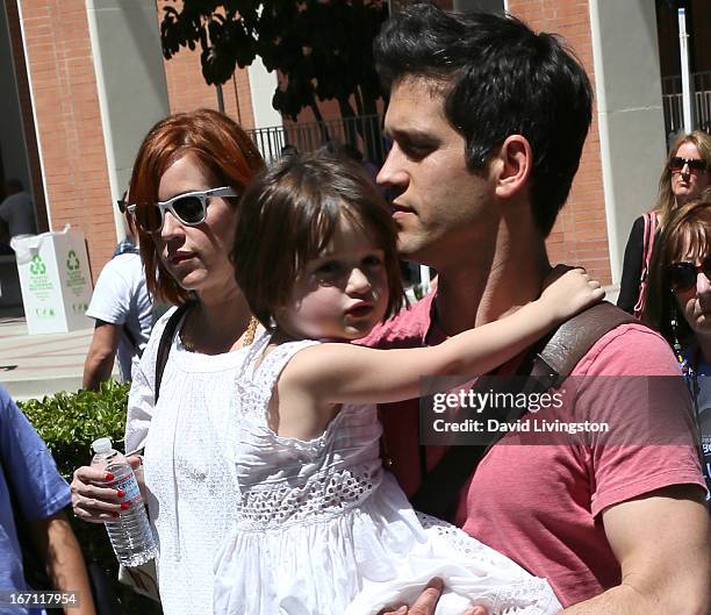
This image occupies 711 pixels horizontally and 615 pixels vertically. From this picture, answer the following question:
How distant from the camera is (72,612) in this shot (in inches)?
120

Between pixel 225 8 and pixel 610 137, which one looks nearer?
pixel 610 137

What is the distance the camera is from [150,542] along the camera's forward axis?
323 cm

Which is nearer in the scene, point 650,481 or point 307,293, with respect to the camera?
point 650,481

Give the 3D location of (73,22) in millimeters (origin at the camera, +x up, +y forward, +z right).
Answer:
(3955, 16969, -3914)

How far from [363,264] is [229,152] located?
3.37 ft

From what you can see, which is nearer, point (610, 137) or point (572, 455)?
point (572, 455)

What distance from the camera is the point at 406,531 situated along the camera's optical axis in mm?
2254

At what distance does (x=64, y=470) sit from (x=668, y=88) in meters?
13.0

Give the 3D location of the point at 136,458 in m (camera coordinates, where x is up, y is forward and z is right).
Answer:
(-0.42, 3.38, -0.61)

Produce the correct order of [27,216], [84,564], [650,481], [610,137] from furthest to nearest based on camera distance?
[27,216], [610,137], [84,564], [650,481]

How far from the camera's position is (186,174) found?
3.28m

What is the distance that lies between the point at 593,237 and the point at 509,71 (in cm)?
1165

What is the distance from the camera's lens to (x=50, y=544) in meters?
3.12

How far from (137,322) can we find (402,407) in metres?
4.13

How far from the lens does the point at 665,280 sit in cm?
416

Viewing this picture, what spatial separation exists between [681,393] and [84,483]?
5.48ft

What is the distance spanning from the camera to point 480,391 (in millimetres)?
2309

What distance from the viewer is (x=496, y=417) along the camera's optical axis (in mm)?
2195

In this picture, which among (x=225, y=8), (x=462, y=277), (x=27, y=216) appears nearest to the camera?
(x=462, y=277)

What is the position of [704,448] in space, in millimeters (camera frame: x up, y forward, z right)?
(-422, 3662, 1047)

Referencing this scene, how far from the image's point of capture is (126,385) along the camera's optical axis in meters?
6.49

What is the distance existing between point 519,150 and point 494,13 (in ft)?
1.00
